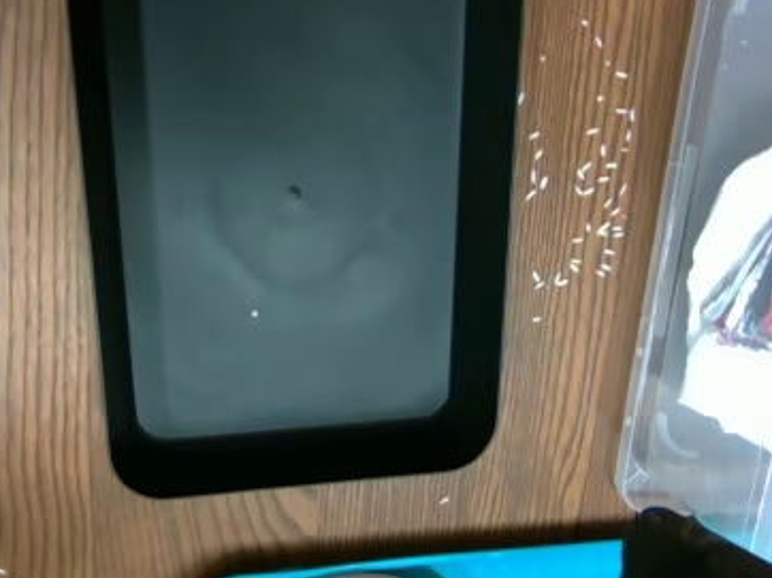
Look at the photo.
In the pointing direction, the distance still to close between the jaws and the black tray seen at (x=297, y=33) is 26.4 cm.
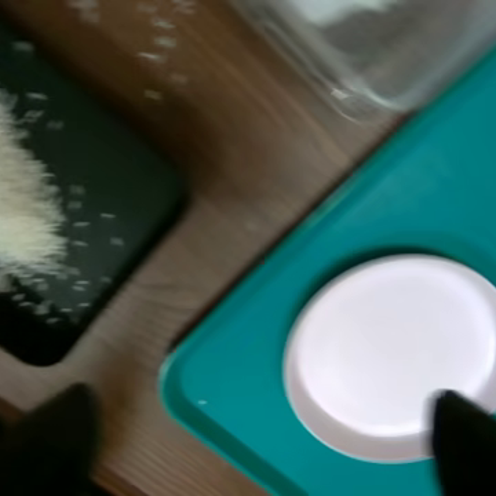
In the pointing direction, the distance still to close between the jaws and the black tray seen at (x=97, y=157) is 24.4 cm.
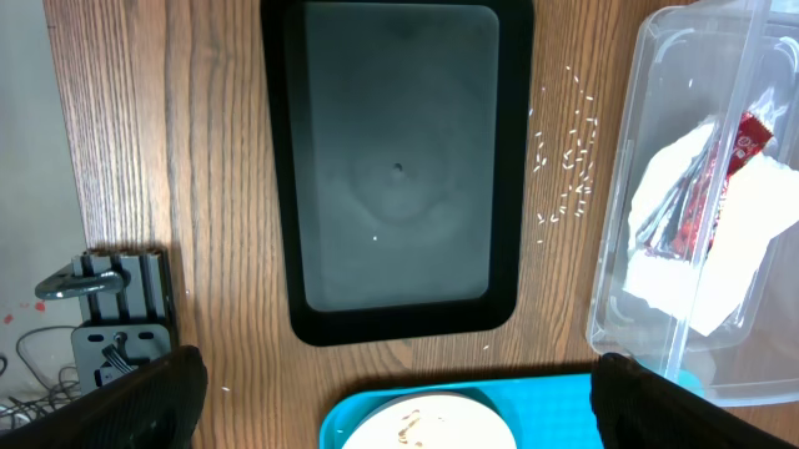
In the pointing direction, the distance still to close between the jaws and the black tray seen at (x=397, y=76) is 26.4 cm.
